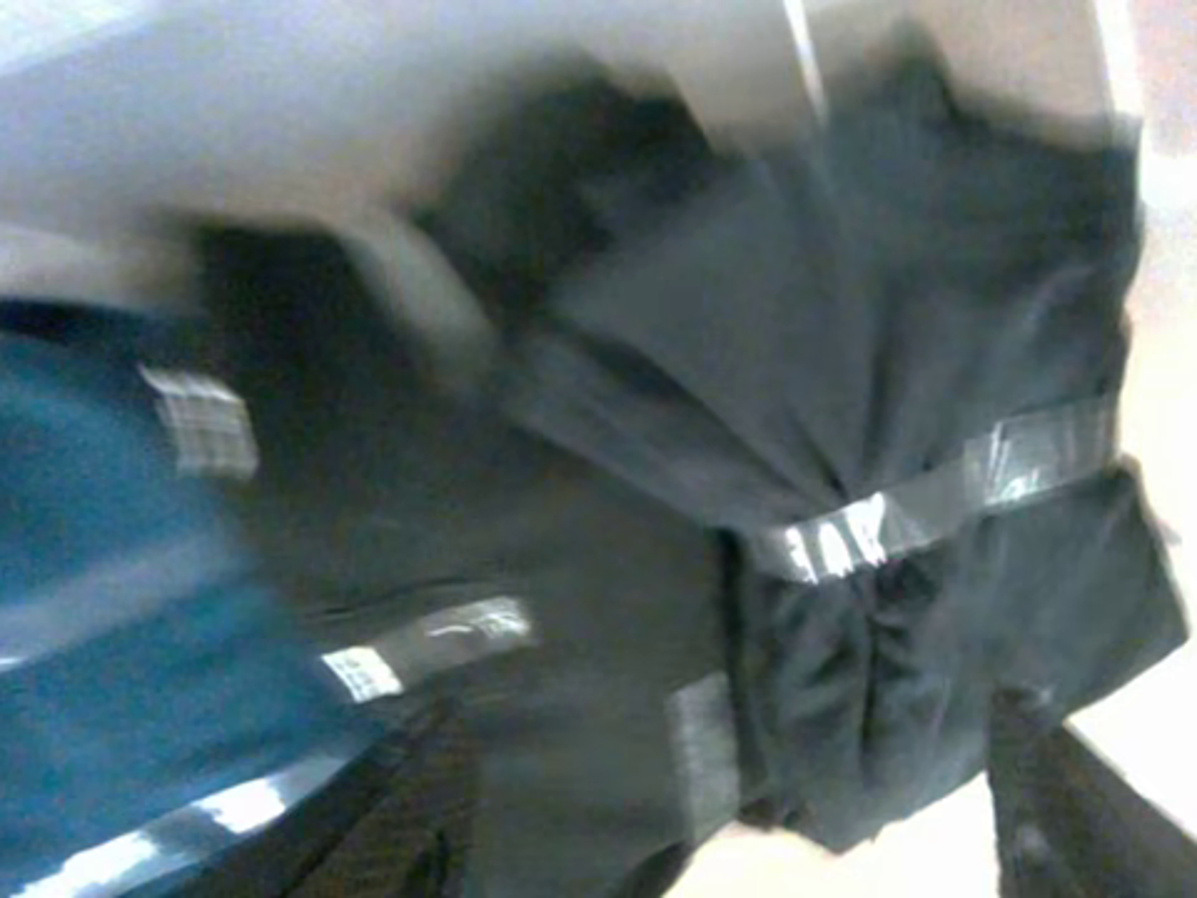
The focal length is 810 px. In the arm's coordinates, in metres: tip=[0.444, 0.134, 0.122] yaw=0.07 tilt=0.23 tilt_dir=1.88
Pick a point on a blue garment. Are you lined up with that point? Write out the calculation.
Blue garment: pixel (150, 697)
Going straight down, the gripper lands at: (718, 527)
Error right in the picture ≈ -0.128 m
Error up in the picture ≈ -0.040 m
Picture right, in the arm's axes = (cos(yaw), sin(yaw)) = (cos(0.07), sin(0.07)) = (0.998, 0.070)
Picture up, in the arm's axes = (-sin(yaw), cos(yaw)) = (-0.070, 0.998)
Move = error right × picture right + error up × picture up = -0.128 × (0.998, 0.070) + (-0.040) × (-0.070, 0.998) = (-0.125, -0.049) m
Target = tip + move = (0.444, 0.134) + (-0.125, -0.049) = (0.319, 0.085) m
Length of the move = √((-0.125)² + (-0.049)²) = 0.134 m
Lined up (within 0.02 m)? 0.134 ≥ 0.02, so no
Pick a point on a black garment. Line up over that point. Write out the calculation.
Black garment: pixel (417, 512)
Going straight down, the gripper lands at: (718, 527)
Error right in the picture ≈ -0.063 m
Error up in the picture ≈ 0.004 m
Picture right, in the arm's axes = (cos(yaw), sin(yaw)) = (cos(0.07), sin(0.07)) = (0.998, 0.070)
Picture up, in the arm's axes = (-sin(yaw), cos(yaw)) = (-0.070, 0.998)
Move = error right × picture right + error up × picture up = -0.063 × (0.998, 0.070) + 0.004 × (-0.070, 0.998) = (-0.063, 0.000) m
Target = tip + move = (0.444, 0.134) + (-0.063, 0.000) = (0.381, 0.134) m
Length of the move = √((-0.063)² + 0.000²) = 0.063 m
Lined up already (within 0.02 m)? 0.063 ≥ 0.02, so no
